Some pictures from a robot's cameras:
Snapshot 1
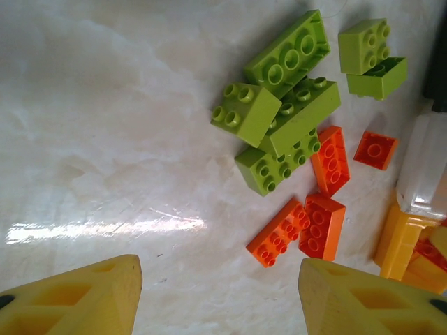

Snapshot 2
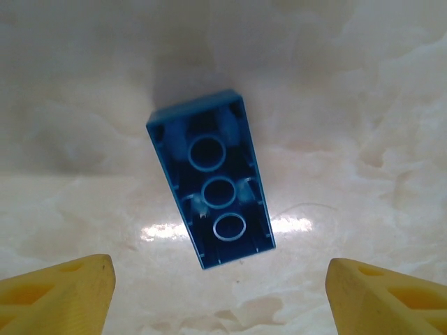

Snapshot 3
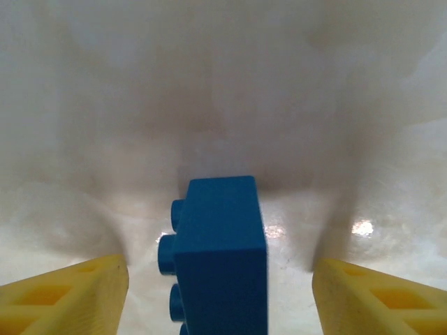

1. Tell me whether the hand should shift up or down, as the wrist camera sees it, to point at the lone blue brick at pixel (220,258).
Up
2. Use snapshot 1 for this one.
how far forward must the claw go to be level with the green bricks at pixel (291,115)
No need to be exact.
11 centimeters
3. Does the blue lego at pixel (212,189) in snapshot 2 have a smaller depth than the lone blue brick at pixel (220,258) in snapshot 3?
No
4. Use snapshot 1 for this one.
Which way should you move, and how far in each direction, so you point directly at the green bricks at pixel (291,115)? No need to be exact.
Right 4 centimeters and up 3 centimeters
